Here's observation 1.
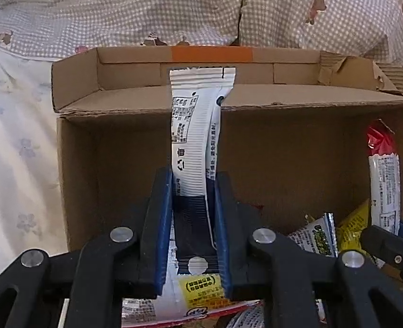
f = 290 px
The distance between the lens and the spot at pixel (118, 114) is 15 cm.
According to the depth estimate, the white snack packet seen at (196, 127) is 12 cm from the camera.
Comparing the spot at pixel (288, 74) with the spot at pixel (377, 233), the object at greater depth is the spot at pixel (288, 74).
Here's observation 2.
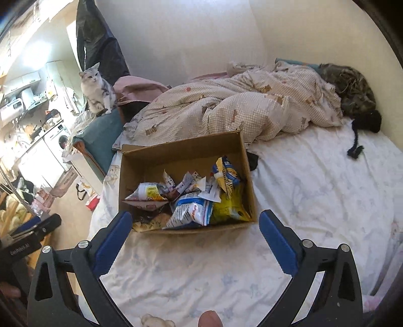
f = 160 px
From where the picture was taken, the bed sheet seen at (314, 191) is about 29 cm away.
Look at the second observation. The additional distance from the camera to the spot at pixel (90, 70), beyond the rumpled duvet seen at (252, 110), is 8 cm.
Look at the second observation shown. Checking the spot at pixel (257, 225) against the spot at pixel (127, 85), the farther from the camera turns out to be the spot at pixel (127, 85).
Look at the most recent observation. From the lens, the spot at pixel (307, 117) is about 46 cm away.
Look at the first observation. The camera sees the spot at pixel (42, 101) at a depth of 33 cm.
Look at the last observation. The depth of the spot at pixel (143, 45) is 119 cm.
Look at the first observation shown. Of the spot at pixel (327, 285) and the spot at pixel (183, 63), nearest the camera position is the spot at pixel (327, 285).
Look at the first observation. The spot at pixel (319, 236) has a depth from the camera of 23 cm.
